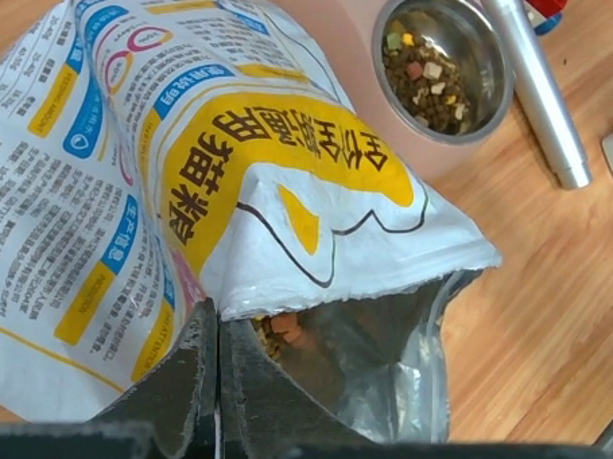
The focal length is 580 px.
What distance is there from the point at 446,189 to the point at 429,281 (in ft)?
1.20

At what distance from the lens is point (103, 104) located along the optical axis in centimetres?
21.4

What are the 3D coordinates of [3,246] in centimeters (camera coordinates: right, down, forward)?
(-11.8, 0.7, 21.4)

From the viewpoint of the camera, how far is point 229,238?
149 millimetres

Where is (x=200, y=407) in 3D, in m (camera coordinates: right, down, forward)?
(-0.016, 0.026, 0.083)

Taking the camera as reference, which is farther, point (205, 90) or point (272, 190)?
point (205, 90)

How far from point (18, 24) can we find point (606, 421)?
606 mm

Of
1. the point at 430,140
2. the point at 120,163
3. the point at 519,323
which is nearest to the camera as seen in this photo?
the point at 120,163

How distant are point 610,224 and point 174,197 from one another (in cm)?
55.8

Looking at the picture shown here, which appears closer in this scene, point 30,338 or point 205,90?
point 205,90

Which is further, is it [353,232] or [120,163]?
[120,163]

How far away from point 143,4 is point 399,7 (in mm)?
302

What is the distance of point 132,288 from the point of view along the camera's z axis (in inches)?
7.78

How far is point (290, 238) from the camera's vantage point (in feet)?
0.51

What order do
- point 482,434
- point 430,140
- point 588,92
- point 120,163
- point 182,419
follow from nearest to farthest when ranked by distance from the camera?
point 182,419, point 120,163, point 430,140, point 482,434, point 588,92

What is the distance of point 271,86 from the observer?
7.60 inches

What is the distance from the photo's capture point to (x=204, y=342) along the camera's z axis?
11.2 cm

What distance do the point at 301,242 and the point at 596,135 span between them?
55.8cm

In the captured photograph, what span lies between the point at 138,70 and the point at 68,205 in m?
0.06

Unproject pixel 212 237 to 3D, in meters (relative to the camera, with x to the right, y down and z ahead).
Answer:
(-0.025, 0.002, 0.153)

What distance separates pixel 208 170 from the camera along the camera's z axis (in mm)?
163

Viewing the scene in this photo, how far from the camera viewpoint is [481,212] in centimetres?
54.8

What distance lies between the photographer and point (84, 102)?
22.1 centimetres
